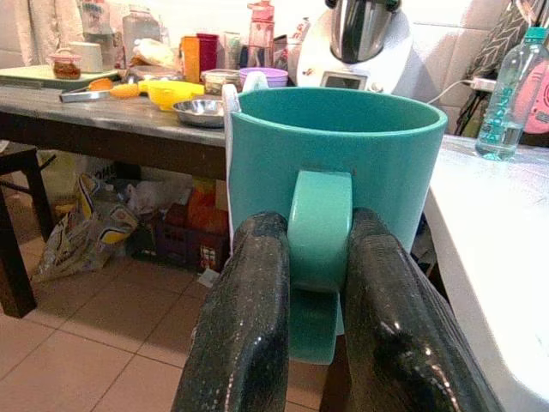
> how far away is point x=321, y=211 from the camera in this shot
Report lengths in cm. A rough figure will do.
8 centimetres.
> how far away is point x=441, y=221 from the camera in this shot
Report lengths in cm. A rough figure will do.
41 centimetres.
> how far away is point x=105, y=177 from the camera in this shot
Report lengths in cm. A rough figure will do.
143 centimetres.
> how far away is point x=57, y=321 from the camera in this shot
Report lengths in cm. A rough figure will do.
112 centimetres.
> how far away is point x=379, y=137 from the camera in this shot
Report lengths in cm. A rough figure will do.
10 centimetres.
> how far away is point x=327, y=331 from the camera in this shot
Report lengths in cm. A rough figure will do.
9 centimetres.
